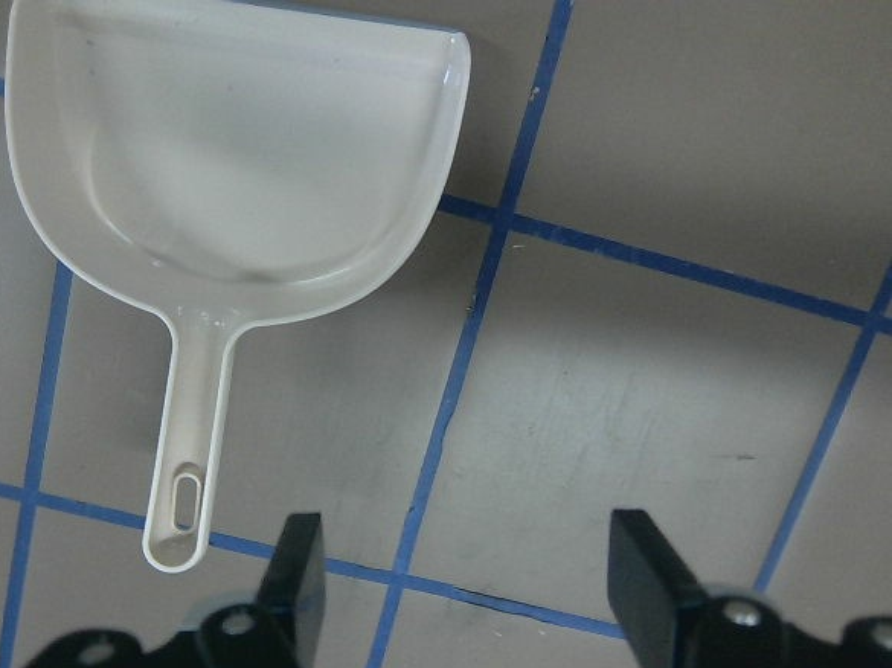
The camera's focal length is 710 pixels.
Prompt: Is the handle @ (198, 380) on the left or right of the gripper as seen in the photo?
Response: Confirmed: left.

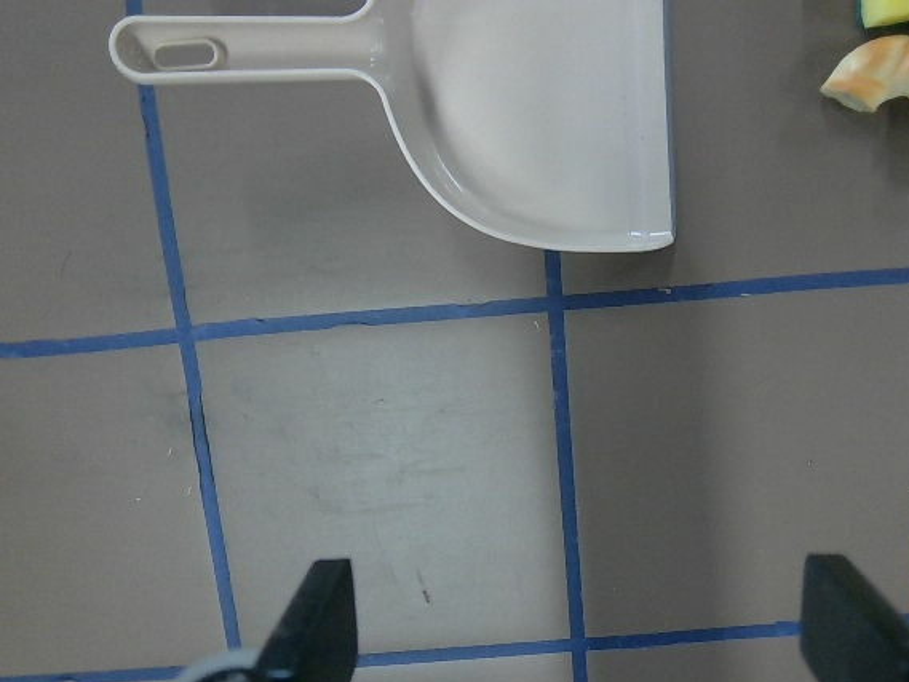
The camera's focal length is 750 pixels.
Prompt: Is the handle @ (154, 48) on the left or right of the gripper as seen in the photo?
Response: Confirmed: left.

